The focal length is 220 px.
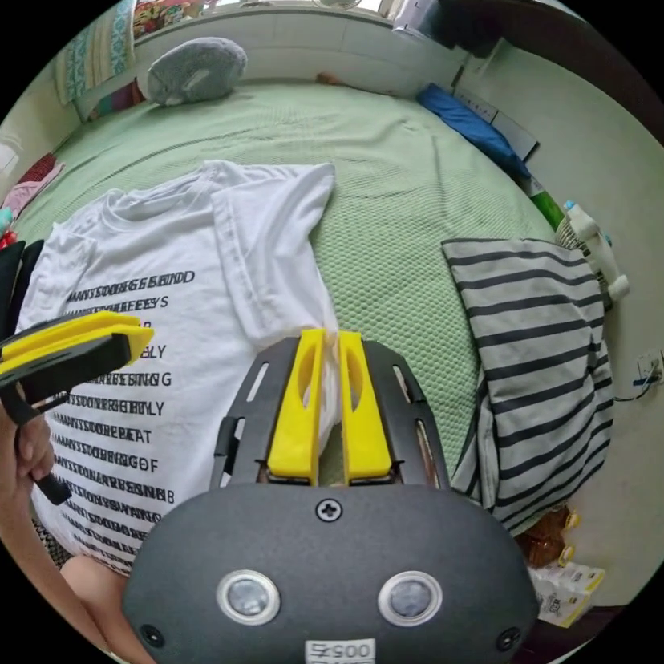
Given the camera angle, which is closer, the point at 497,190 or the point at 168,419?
the point at 168,419

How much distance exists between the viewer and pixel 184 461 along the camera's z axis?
0.153m

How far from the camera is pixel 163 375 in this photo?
0.179 m

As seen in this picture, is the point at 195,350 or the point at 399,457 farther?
the point at 195,350

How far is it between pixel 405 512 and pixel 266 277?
0.673 ft

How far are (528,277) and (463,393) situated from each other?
0.176 meters

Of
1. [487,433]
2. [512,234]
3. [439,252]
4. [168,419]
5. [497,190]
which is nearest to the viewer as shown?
[168,419]

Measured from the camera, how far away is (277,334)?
0.625ft

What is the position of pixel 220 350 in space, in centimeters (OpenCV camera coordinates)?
(-10.3, 1.7, 19.3)

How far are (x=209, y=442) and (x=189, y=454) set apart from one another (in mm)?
26

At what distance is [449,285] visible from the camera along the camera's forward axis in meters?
0.261

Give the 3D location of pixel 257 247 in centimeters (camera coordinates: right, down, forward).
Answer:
(-7.6, -8.6, 21.3)

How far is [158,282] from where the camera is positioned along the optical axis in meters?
0.211

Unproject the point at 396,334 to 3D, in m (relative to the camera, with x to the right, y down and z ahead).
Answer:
(0.066, 0.002, 0.225)

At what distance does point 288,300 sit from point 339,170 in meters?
0.277

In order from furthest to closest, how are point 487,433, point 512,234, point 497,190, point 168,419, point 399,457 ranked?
point 497,190
point 512,234
point 487,433
point 168,419
point 399,457

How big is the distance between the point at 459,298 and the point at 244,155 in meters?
0.426

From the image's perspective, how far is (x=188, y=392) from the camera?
174mm

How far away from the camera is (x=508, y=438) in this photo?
17.4 cm

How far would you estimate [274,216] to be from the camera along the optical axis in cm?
22.6

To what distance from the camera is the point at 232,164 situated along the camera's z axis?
11.00 inches
